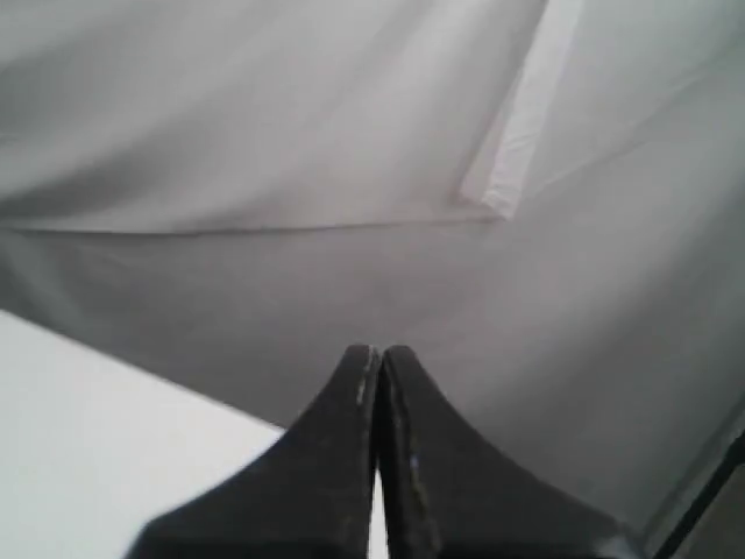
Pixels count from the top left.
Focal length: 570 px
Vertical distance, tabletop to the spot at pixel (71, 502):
0 mm.
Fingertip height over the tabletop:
424 mm.
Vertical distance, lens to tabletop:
502 mm.
